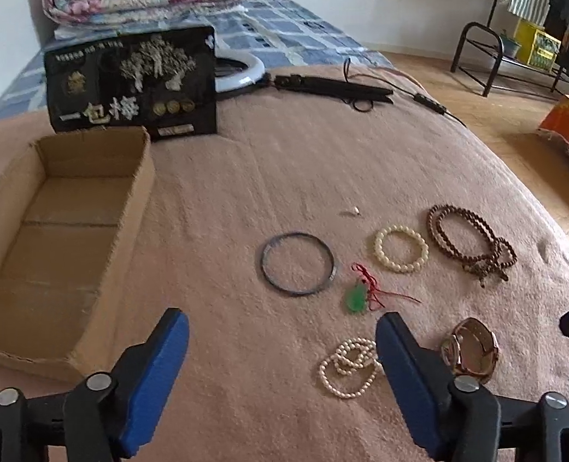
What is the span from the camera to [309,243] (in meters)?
0.333

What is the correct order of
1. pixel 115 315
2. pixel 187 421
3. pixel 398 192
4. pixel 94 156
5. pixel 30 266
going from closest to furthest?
pixel 187 421 < pixel 115 315 < pixel 30 266 < pixel 94 156 < pixel 398 192

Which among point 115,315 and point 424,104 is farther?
point 424,104

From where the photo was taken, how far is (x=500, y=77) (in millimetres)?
1890

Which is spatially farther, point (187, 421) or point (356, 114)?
point (356, 114)

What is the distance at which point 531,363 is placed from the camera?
25.6 cm

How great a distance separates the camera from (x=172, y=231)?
0.326 m

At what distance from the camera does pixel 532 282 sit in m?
0.322

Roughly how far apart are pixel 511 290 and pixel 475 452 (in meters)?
0.344

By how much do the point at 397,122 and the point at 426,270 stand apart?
30.3cm

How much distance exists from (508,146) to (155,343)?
1.596 meters

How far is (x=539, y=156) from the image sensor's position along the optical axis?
4.001 feet

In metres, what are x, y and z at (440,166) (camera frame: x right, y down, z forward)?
(0.227, -0.094, 0.449)

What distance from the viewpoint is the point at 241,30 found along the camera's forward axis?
837mm

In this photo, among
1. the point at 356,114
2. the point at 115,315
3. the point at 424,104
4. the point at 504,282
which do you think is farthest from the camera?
the point at 424,104

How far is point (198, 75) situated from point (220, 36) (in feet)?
1.749

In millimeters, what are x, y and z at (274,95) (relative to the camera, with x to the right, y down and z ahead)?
(-17, -229, 539)

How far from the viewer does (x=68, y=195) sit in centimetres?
33.9

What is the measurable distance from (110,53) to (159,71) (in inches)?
2.85

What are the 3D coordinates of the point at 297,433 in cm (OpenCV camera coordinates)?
(1.0, 14.9, 21.5)

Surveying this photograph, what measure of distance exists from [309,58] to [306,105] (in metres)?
0.268

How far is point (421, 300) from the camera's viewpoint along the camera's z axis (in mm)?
301

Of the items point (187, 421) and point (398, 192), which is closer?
point (187, 421)
